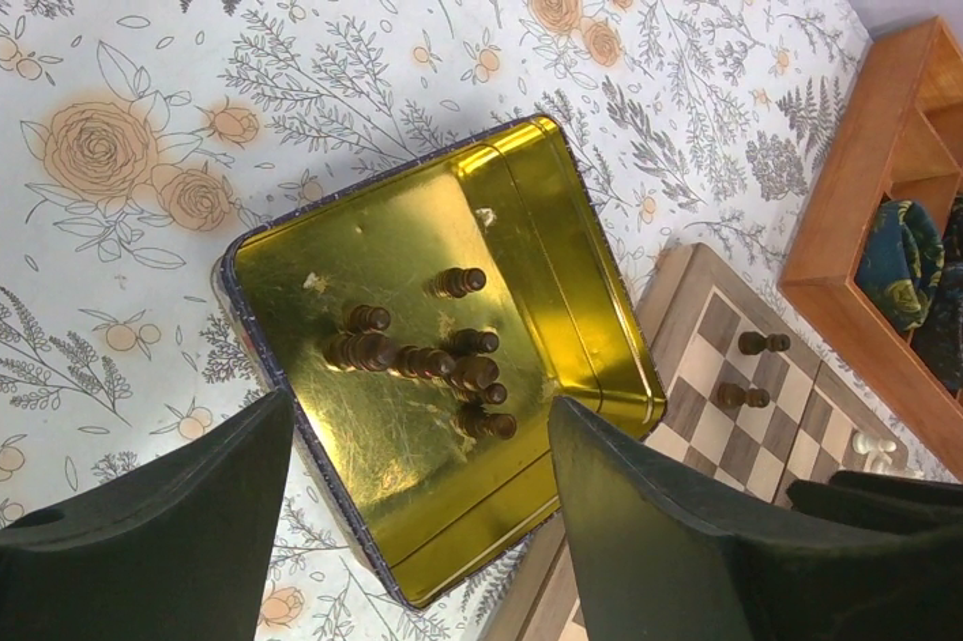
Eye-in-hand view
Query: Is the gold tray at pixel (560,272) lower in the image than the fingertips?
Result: no
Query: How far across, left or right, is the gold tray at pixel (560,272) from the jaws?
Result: right by 7.0 cm
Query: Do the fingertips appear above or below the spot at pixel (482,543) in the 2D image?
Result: above
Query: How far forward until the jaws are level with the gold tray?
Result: 14.3 cm
